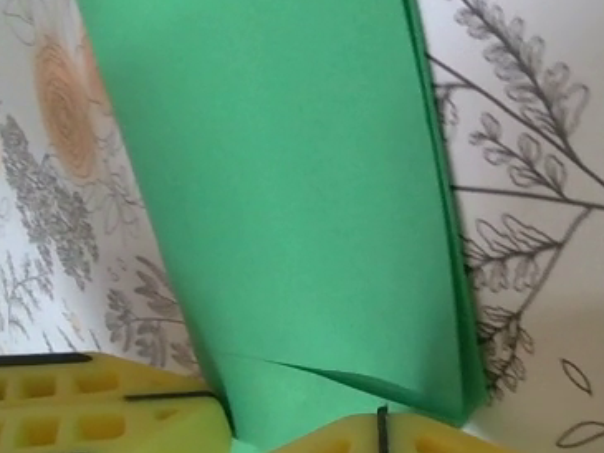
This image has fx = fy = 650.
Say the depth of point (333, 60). The depth of point (333, 60) is 3.6 in.
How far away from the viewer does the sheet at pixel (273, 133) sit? Along the camera's viewing axis, the sheet at pixel (273, 133) is 4.3 in out.
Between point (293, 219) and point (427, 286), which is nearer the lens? Comparing point (427, 286) with point (293, 219), the nearer to the camera is point (427, 286).
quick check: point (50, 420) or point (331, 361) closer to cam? From the camera's viewpoint, the closer of point (50, 420) and point (331, 361) is point (331, 361).
